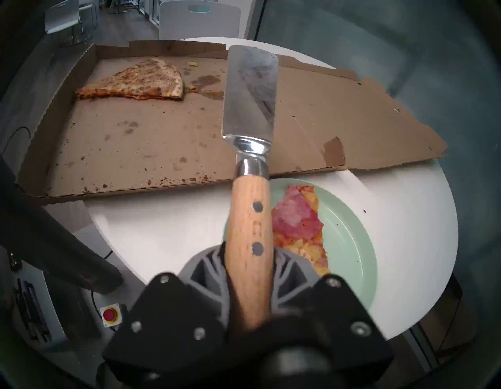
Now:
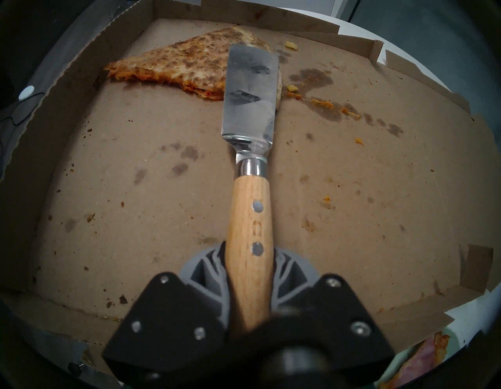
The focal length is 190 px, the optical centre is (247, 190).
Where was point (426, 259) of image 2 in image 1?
[286, 156]
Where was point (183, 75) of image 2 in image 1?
[124, 89]
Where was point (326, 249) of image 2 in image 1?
[214, 153]
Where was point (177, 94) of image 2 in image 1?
[122, 100]
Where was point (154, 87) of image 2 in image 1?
[108, 98]
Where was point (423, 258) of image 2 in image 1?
[283, 156]
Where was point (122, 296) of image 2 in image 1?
[104, 185]
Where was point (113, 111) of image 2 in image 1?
[86, 113]
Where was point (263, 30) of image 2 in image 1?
[173, 57]
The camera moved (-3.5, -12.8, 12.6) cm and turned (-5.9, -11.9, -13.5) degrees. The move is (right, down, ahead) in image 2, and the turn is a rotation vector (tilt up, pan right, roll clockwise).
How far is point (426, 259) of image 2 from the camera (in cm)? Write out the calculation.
Same point in image 1: (286, 156)
Lens distortion: too large to triangulate
Depth by eye ≈ 15.2 cm
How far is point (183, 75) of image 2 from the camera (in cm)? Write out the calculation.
Same point in image 1: (124, 89)
Lens distortion: too large to triangulate
Depth by eye ≈ 18.5 cm
